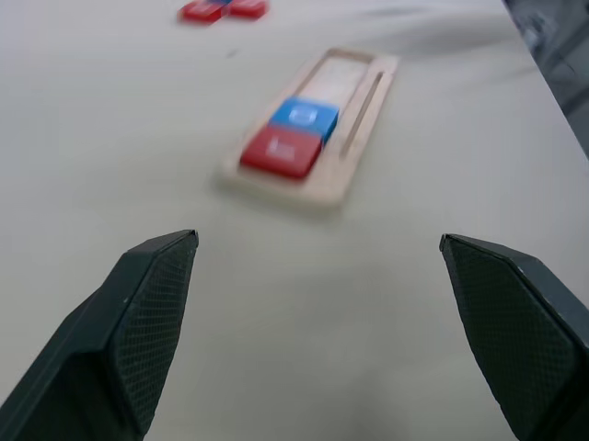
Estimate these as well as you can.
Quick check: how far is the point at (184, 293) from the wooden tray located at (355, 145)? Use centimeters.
11.8 centimeters
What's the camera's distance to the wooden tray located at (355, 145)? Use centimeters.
17.9 centimeters
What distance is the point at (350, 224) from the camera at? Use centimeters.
16.1 centimeters
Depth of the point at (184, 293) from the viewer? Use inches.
3.6 inches
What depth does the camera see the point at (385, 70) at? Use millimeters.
238 millimeters
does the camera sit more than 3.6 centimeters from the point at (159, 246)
Yes
